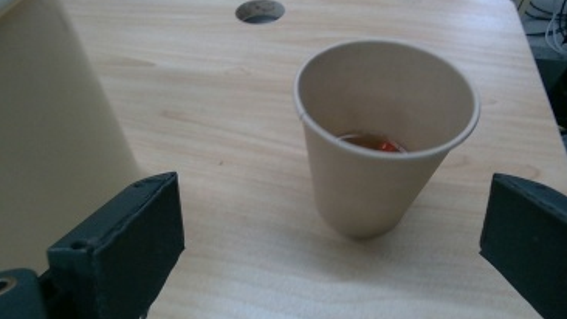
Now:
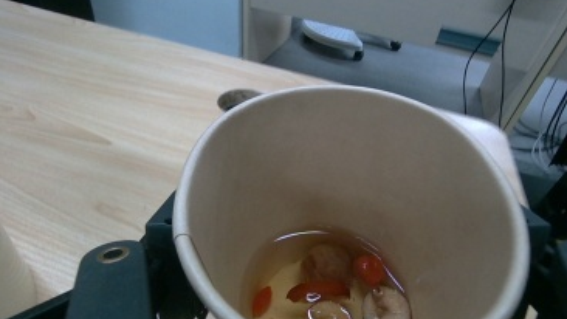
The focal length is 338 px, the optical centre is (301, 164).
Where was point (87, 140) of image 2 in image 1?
[134, 65]
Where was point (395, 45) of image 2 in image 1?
out of view
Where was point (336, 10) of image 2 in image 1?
out of view
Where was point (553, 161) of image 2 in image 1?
[566, 40]
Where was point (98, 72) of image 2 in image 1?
[118, 6]
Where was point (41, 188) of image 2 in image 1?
[113, 107]
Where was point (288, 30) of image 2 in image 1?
out of view
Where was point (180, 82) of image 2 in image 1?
[196, 3]
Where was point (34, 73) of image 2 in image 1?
hidden
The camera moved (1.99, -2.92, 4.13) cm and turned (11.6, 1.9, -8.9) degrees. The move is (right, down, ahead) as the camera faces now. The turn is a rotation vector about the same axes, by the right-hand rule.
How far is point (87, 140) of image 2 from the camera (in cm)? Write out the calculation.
Same point in image 1: (134, 65)
Lens distortion: small
Corrected for the turn = (134, 65) rotated by (-11.6, -1.9, 8.9) degrees = (139, 110)
Disparity in x = 139 - 87 = 52 px
Pixels from centre = 139 - 301 = -162 px
Depth = (focal length · move right - pixels from centre · move ahead) / disparity = (338 · 1.99 - (-162) · 4.13) / 52 = (672.62 - (-669.06)) / 52 = 1341.68 / 52 = 25.8 cm
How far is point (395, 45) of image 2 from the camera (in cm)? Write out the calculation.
Same point in image 1: out of view, so can't triangulate
Depth by eye ≈ 207.1 cm
